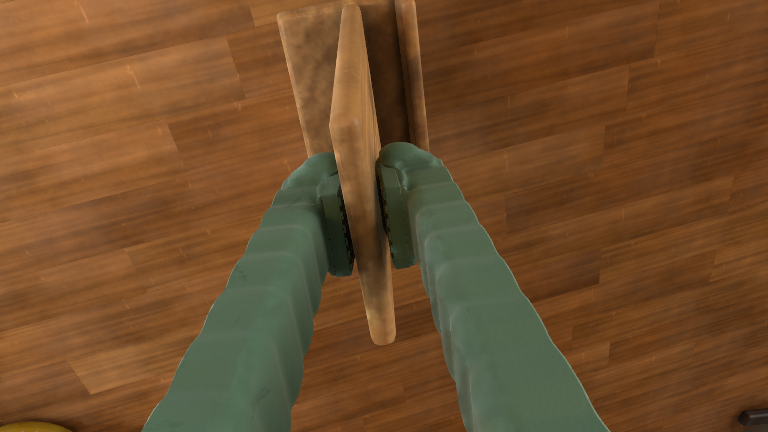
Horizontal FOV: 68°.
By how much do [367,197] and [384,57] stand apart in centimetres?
15.0

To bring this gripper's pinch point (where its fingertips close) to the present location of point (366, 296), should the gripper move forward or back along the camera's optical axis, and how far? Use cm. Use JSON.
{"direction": "back", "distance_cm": 2.2}

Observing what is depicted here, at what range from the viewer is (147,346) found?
1.513 ft

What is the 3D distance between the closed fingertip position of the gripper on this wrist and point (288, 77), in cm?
17.1

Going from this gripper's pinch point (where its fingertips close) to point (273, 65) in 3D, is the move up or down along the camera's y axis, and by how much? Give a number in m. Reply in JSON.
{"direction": "up", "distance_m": 0.090}

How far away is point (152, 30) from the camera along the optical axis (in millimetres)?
338

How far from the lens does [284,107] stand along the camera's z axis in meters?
0.381

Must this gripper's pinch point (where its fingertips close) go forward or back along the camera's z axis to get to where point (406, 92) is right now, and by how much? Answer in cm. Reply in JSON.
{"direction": "forward", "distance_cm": 8.8}

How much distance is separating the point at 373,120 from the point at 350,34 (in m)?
0.046

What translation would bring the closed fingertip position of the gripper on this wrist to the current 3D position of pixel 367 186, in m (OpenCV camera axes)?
(0.002, -0.003, -0.048)

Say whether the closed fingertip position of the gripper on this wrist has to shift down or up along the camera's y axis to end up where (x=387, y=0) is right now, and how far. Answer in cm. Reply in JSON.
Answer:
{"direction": "up", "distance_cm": 10.7}

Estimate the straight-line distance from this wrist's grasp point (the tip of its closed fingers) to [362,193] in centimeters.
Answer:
4.8

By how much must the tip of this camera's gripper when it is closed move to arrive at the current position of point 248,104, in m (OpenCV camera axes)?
(-0.083, -0.067, 0.141)

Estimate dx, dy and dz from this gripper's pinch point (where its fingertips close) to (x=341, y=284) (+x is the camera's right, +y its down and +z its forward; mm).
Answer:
(-28, 64, 239)

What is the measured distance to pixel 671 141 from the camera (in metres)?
0.471

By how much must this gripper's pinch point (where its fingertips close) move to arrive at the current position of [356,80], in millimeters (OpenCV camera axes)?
(-3, -41, -33)

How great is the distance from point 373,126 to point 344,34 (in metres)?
0.044

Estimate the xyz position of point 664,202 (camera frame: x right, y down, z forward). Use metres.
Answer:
(0.250, -0.012, 0.505)

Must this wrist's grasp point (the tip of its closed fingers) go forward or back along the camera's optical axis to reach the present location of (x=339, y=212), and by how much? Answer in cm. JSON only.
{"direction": "back", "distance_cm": 3.6}

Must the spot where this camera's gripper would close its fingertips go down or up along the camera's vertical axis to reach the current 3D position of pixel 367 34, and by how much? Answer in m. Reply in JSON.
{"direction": "up", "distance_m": 0.091}
